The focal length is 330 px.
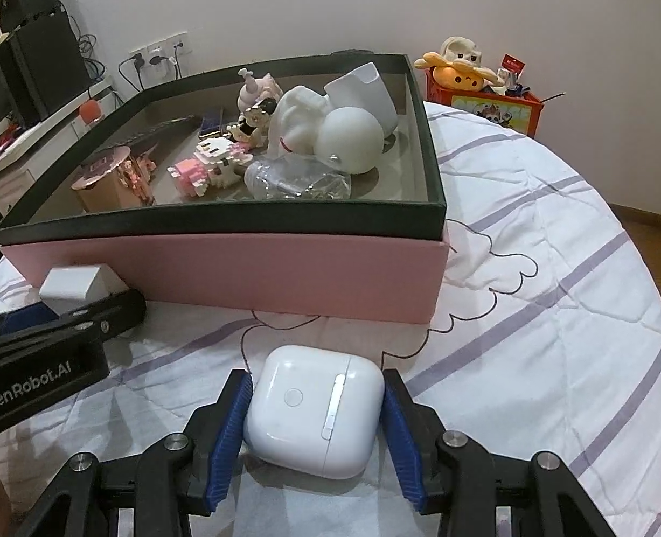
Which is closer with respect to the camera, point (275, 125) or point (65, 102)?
point (275, 125)

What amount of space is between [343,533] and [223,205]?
0.386 ft

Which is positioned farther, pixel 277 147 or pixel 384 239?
pixel 277 147

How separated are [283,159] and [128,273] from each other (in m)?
0.106

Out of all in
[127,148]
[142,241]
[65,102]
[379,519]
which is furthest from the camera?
[65,102]

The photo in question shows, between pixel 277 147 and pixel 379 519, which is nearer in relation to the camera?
pixel 379 519

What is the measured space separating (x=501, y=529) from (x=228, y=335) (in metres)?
0.137

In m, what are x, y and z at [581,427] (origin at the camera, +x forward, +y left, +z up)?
(0.093, -0.102, -0.060)

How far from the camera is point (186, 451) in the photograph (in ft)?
0.215

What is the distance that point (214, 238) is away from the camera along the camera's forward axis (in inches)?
4.59

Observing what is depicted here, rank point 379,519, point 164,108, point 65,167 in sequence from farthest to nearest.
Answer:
1. point 164,108
2. point 65,167
3. point 379,519

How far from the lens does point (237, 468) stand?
0.101 metres

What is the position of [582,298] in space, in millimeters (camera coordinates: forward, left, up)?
(133, -128, -12)

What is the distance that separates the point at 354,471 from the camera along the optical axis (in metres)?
0.087

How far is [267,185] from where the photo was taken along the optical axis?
177 millimetres

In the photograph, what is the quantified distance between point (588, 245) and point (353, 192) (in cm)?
14.9

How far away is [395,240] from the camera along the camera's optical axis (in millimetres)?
105

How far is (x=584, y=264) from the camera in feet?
0.480

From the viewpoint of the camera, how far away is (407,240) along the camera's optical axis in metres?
0.105

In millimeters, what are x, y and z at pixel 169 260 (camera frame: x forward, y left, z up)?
(130, 68, 4)

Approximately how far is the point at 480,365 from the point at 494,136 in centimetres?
20.8

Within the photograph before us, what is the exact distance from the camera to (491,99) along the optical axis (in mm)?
763

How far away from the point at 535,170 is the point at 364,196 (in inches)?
5.41
